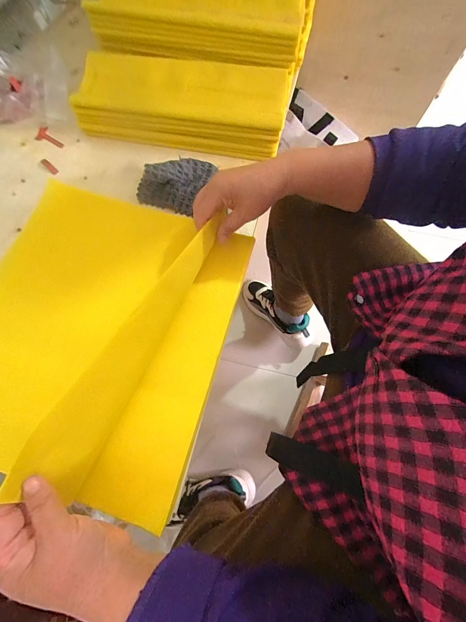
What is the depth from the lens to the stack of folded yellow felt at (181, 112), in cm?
49.2
